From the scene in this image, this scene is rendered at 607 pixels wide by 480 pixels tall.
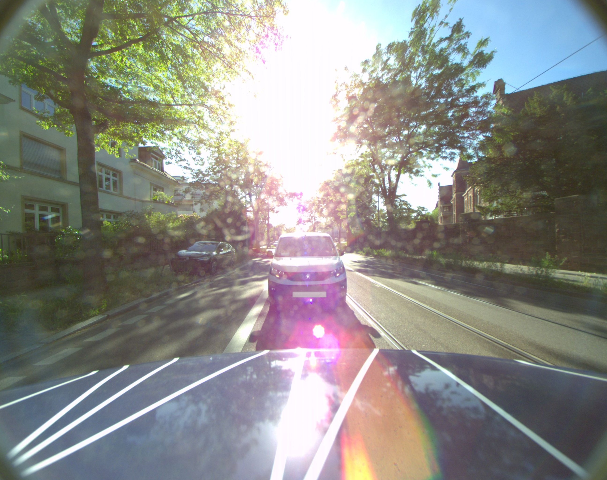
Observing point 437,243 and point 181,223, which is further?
point 181,223

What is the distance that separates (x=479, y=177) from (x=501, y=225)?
4972mm

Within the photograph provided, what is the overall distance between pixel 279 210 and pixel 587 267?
3801cm

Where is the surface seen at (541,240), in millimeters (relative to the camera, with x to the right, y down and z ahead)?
(9964, -82, 8971)

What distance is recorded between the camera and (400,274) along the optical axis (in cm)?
1006

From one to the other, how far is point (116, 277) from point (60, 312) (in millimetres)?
1353

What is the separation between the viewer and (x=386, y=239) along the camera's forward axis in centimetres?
2425

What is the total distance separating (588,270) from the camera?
7.52m

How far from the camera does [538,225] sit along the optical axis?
906 cm

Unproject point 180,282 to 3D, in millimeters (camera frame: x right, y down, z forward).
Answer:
(-4408, 1424, 7566)

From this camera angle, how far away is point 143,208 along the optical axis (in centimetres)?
1850

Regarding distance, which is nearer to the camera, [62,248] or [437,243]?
[62,248]

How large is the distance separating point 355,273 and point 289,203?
30.9 m

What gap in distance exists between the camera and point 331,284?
4372 millimetres

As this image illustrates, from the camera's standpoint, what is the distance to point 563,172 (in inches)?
422

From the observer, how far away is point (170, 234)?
14.9 meters

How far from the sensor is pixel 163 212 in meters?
19.5

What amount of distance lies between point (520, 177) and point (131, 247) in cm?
2194

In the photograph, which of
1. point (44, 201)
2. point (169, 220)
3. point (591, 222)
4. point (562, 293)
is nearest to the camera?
point (562, 293)

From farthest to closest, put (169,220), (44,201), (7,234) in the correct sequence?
(169,220) → (44,201) → (7,234)

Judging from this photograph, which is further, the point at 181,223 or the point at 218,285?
the point at 181,223

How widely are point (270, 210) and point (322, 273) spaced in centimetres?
3773

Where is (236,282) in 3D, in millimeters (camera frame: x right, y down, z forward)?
(-2880, 1684, 8985)
